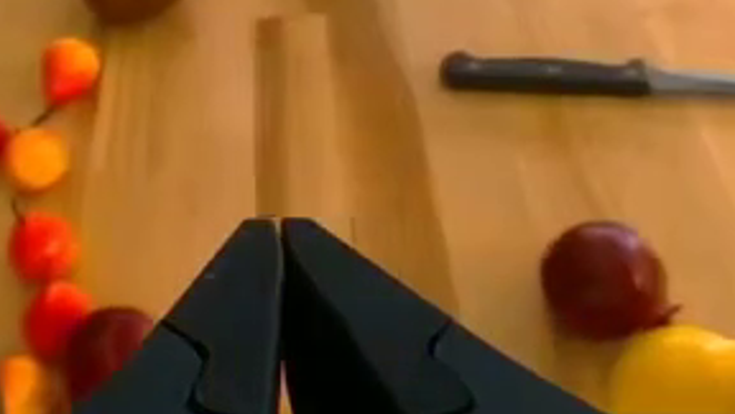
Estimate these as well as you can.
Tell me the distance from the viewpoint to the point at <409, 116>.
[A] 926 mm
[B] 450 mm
[B] 450 mm
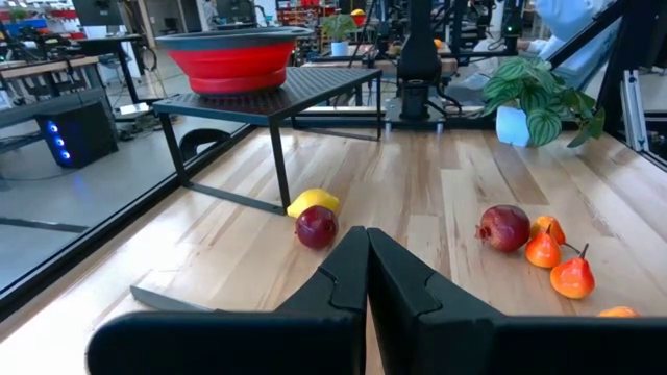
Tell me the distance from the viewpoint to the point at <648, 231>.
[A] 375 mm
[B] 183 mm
[A] 375 mm
